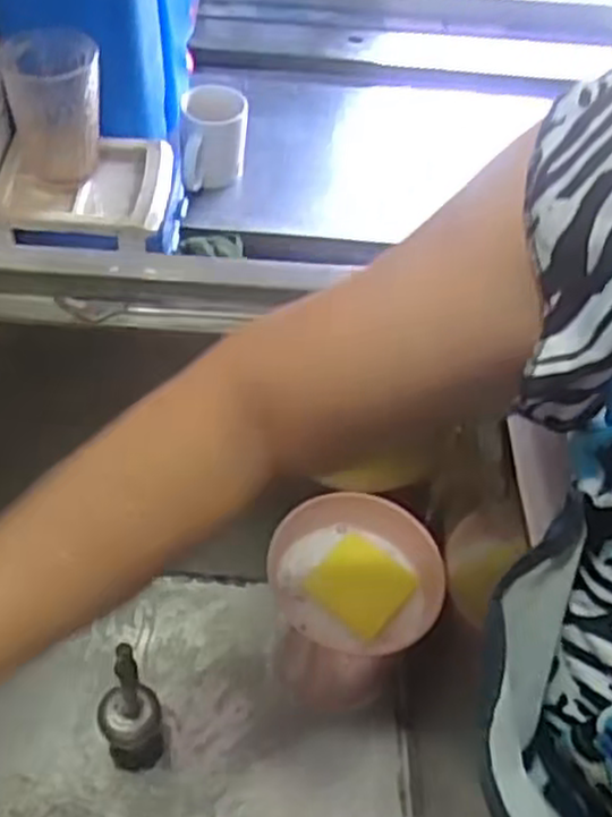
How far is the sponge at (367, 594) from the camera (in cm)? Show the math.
Edge pixels: (324, 553), (397, 615)
Real size ≈ 8.4 cm
Size in the image = sqrt((397 - 324)^2 + (615 - 553)^2) = 96 px
Focal length ≈ 870 px
Distance = focal length * real size / size in the image = 870 * 8.4 / 96 = 76.1 cm
